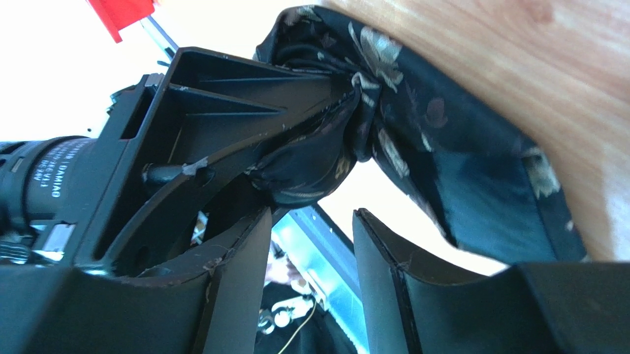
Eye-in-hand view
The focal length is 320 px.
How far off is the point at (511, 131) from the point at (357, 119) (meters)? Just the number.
0.065
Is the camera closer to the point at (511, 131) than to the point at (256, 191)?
Yes
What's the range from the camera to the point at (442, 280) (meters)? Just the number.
0.063
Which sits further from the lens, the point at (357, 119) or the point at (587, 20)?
point at (357, 119)
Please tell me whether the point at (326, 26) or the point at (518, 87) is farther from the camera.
point at (326, 26)
